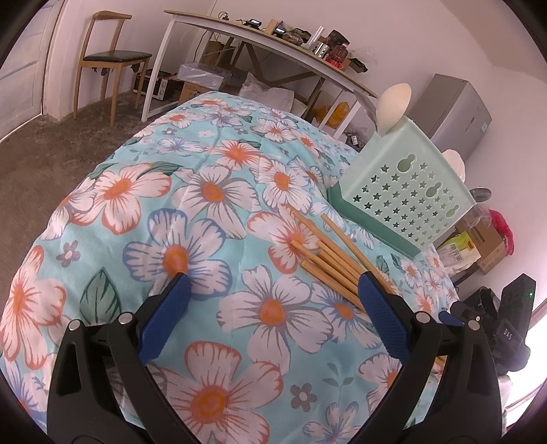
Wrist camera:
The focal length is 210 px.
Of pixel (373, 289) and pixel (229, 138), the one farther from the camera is pixel (229, 138).
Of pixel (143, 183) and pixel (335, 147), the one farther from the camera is pixel (335, 147).
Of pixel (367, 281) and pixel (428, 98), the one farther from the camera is pixel (428, 98).
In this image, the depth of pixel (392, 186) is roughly 20.9 centimeters.
